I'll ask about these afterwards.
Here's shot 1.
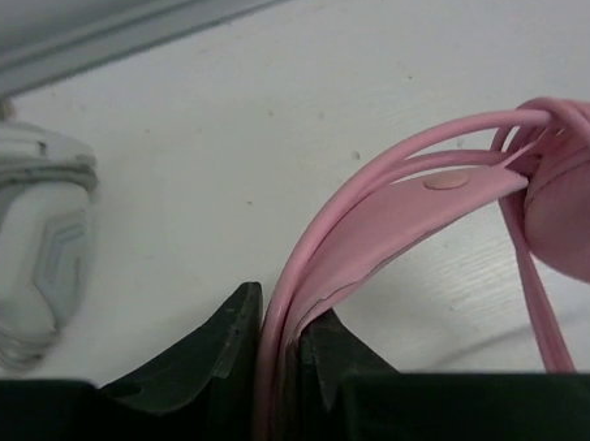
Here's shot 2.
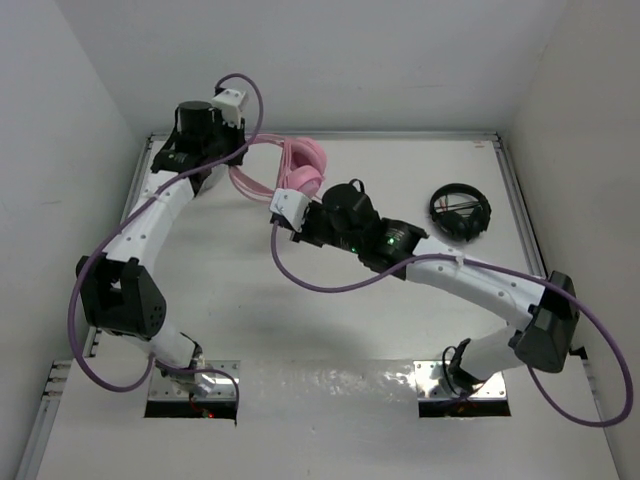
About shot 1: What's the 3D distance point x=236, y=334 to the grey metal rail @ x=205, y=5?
44.6 centimeters.

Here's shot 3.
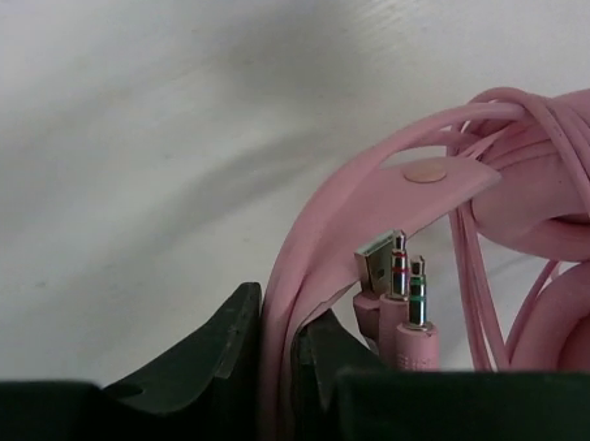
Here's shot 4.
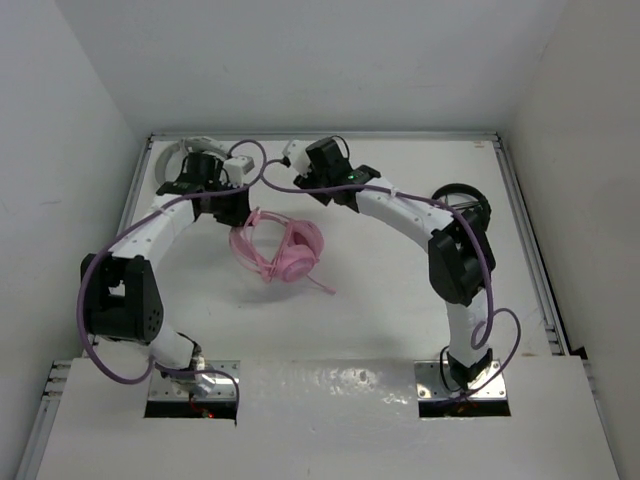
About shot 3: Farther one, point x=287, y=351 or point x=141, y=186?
Point x=141, y=186.

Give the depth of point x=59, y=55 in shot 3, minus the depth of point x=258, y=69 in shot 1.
-22.0 centimeters.

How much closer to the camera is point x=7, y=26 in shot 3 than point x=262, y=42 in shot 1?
23.4 centimeters.

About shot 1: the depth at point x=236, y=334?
10.2 centimeters.

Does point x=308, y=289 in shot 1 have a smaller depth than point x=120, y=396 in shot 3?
No.

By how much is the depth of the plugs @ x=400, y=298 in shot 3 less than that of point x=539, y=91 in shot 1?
32.4 centimeters.

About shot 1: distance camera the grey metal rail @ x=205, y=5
48.1 centimeters.

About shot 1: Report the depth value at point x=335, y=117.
43.8 centimeters.

